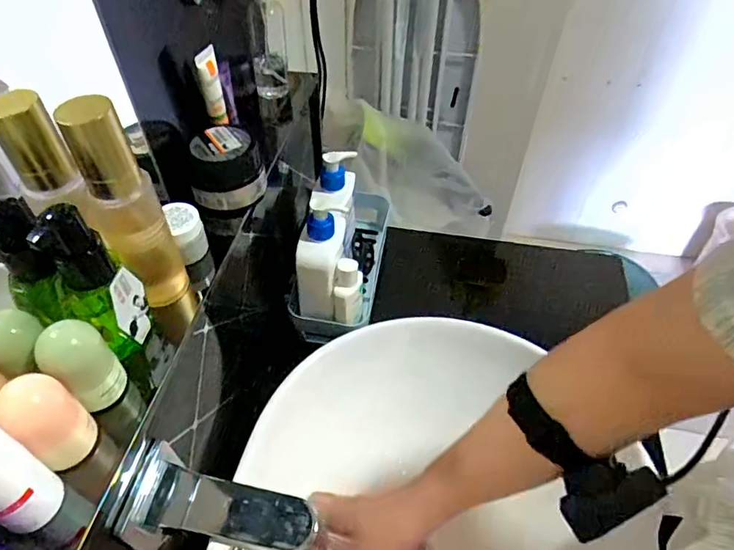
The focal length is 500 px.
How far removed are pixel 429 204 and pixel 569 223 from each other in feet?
3.942

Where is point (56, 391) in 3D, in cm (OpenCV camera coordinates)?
(-17.8, 6.7, 27.6)

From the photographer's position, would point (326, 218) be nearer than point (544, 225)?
Yes

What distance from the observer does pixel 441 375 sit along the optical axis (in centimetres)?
61.4

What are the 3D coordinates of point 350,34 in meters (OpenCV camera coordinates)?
(-0.043, -0.608, 1.269)

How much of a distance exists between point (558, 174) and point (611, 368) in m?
1.641

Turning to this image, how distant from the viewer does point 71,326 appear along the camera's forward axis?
290mm

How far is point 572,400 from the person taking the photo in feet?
1.164

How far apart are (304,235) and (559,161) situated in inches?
57.00

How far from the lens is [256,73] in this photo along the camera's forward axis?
0.601 meters

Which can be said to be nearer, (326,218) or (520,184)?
(326,218)

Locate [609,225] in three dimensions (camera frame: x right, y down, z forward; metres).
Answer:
(0.980, -0.202, 2.130)

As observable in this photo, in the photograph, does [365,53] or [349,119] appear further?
[365,53]

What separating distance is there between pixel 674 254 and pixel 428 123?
4.522ft

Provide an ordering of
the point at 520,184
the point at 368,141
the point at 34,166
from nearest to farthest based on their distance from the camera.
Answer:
the point at 34,166
the point at 368,141
the point at 520,184

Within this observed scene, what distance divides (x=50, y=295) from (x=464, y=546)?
0.489 m

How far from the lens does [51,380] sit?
274mm

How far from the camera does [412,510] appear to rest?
414 mm

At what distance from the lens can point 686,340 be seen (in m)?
0.320

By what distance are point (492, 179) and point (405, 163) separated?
737 millimetres

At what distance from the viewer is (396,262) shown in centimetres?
81.4

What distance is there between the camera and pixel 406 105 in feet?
4.479

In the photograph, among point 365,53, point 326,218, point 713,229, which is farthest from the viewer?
point 713,229
